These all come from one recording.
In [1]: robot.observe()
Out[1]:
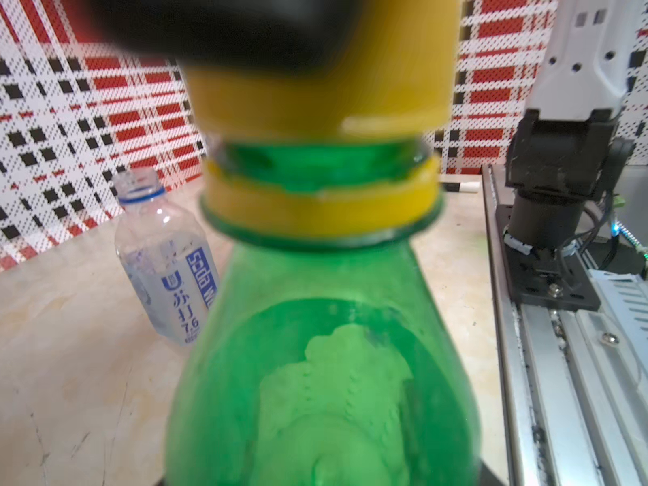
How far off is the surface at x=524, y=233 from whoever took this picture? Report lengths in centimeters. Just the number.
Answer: 30.0
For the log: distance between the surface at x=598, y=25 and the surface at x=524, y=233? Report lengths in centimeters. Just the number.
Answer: 17.5
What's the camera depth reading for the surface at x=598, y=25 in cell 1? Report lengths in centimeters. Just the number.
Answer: 19.8
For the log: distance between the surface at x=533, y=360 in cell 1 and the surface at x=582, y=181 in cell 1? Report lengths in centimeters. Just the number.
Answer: 15.6
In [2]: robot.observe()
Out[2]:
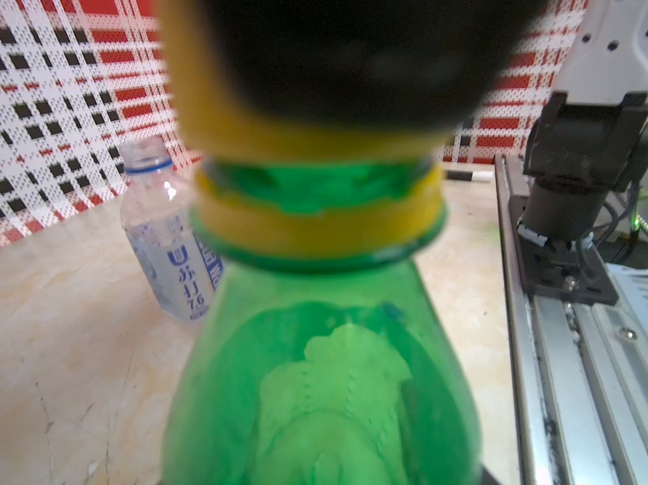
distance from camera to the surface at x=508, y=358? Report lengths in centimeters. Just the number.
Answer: 21.8
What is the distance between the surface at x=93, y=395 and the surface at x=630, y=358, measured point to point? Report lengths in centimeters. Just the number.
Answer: 42.3
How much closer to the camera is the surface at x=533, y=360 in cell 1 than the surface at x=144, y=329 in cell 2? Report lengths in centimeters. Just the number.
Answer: 4.8
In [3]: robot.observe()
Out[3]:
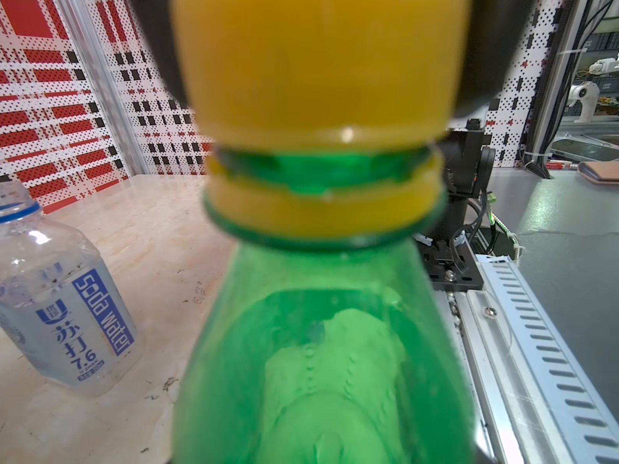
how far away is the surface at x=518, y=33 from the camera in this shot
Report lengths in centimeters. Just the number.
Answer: 6.3
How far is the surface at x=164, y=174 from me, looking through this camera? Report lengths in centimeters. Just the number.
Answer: 81.0
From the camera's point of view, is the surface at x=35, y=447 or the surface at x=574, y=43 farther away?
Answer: surface at x=574, y=43
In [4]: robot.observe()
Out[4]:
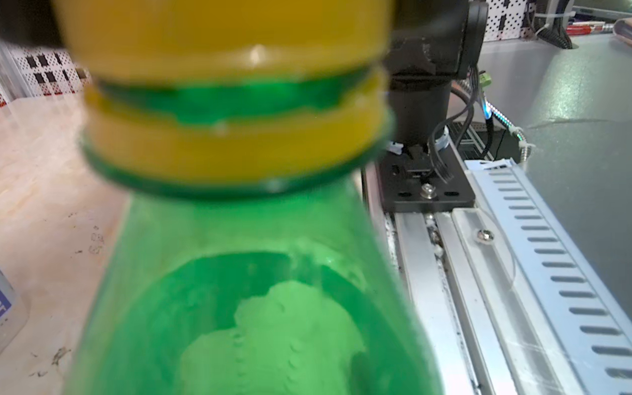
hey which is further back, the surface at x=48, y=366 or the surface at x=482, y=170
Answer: surface at x=482, y=170
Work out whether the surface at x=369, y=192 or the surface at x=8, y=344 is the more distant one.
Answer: surface at x=369, y=192
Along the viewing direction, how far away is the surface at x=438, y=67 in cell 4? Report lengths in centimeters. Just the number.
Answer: 27.1
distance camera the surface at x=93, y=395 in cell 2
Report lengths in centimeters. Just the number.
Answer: 22.2
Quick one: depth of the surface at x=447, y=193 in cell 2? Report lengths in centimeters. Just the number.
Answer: 45.5
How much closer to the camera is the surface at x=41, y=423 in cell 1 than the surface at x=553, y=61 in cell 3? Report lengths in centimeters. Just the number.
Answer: 24.3
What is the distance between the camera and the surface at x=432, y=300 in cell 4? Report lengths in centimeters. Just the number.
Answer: 23.8
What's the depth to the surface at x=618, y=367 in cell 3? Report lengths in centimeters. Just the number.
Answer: 19.4
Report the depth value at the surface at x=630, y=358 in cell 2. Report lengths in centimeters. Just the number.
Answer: 20.8
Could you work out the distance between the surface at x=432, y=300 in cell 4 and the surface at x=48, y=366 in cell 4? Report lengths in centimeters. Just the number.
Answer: 25.1
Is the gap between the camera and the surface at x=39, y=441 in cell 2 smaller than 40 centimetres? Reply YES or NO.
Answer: YES
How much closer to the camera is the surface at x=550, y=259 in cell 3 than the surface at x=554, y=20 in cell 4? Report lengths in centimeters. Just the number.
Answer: 27.2
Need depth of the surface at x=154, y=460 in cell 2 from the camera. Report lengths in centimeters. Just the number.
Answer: 18.1
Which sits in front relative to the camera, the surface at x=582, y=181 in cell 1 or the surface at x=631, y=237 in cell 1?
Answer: surface at x=582, y=181 in cell 1
